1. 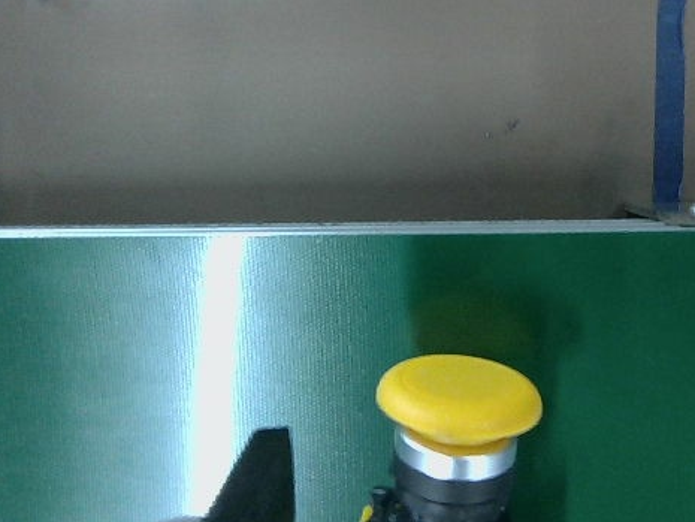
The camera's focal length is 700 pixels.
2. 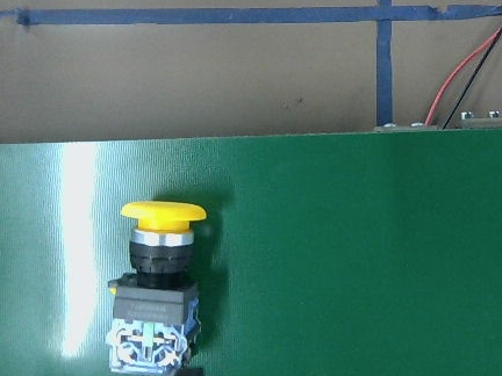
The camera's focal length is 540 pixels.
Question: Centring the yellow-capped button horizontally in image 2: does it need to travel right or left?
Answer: right

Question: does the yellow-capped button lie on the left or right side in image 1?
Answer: right

